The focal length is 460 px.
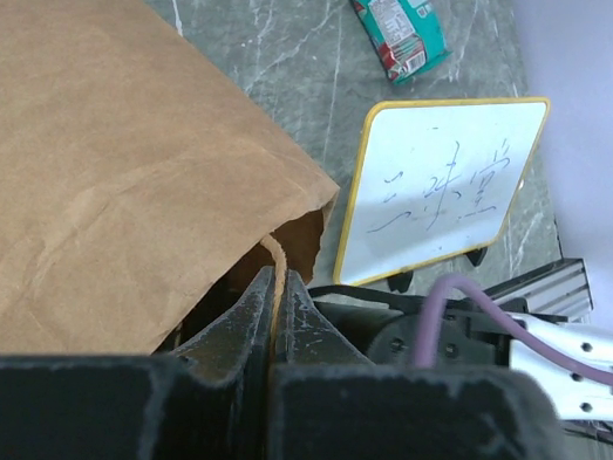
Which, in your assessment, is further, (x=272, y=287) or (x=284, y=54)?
(x=284, y=54)

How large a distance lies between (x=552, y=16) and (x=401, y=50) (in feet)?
1.24

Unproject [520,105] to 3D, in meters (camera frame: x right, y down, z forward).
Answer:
(0.250, -0.145, 0.533)

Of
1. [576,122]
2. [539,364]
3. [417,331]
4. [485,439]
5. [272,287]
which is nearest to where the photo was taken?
[485,439]

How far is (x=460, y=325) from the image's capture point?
11.05 inches

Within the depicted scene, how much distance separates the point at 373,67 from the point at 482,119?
172mm

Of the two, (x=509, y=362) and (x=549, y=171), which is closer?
(x=509, y=362)

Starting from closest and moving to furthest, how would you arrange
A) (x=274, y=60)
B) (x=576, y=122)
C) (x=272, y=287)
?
(x=272, y=287), (x=274, y=60), (x=576, y=122)

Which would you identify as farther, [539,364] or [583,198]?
[583,198]

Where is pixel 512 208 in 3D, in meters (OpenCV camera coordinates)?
(0.330, -0.034, 0.735)

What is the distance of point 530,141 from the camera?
0.58 m

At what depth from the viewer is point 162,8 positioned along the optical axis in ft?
1.50

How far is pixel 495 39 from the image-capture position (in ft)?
2.45

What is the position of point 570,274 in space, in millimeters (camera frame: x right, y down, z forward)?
(460, 78, 801)

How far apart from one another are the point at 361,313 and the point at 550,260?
67.1 centimetres

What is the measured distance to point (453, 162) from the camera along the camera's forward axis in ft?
1.68

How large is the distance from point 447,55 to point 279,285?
62.0 centimetres

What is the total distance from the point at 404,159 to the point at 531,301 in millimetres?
420

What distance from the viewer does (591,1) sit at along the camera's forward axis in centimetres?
72.2

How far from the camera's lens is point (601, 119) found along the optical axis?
745 mm

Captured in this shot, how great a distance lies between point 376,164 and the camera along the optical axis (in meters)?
0.45

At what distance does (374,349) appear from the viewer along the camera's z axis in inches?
7.59

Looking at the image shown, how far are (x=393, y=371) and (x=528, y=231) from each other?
80.1 centimetres
